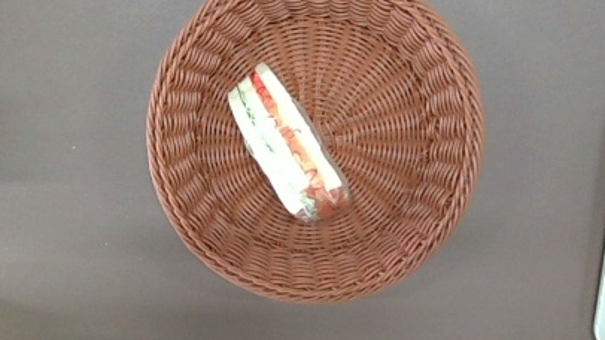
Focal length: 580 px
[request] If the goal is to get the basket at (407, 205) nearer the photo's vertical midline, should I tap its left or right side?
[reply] right
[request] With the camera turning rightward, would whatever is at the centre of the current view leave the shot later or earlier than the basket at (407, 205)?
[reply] earlier
